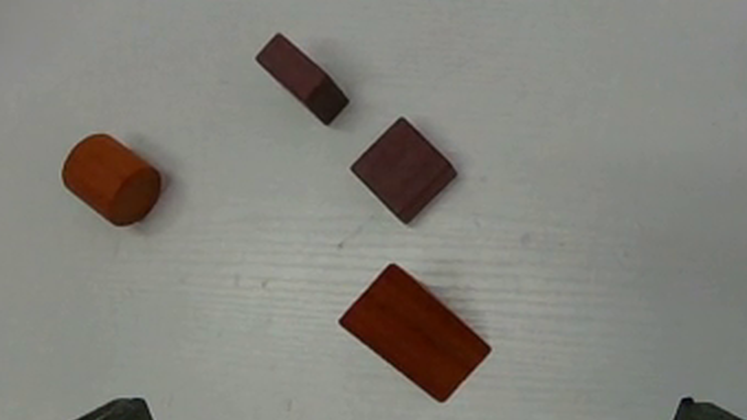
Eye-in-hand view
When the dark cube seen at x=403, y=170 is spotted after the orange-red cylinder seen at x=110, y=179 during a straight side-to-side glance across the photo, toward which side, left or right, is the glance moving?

Right.

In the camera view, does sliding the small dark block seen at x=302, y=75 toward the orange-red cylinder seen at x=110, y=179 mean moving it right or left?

Left.

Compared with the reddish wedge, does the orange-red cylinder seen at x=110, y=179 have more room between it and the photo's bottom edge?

Yes.

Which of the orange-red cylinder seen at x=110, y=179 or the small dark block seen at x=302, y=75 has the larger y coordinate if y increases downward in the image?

The orange-red cylinder.

